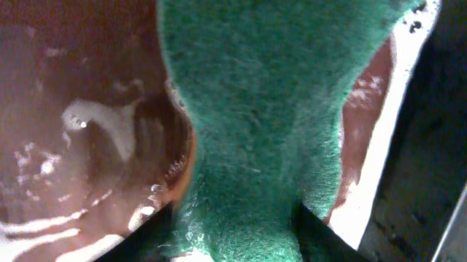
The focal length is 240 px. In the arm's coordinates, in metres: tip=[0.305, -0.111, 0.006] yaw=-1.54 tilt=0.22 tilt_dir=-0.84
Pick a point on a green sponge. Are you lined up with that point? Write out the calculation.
Green sponge: at (266, 58)
Where the gripper would land: (232, 215)
Offset right in the image ~ 0.009 m
Offset up in the image ~ 0.061 m
Image right, in the arm's axes = (cos(yaw), sin(yaw)) = (cos(-1.54), sin(-1.54)) = (0.031, -1.000)
Image up, in the arm's axes = (-sin(yaw), cos(yaw)) = (1.000, 0.031)
Move = offset right * image right + offset up * image up = 0.009 * (0.031, -1.000) + 0.061 * (1.000, 0.031) = (0.061, -0.007) m
Goal = tip + move = (0.305, -0.111) + (0.061, -0.007) = (0.366, -0.118) m
Distance to move = sqrt(0.061**2 + (-0.007)**2) = 0.061 m
Lined up (within 0.02 m)? 0.061 >= 0.02, so no
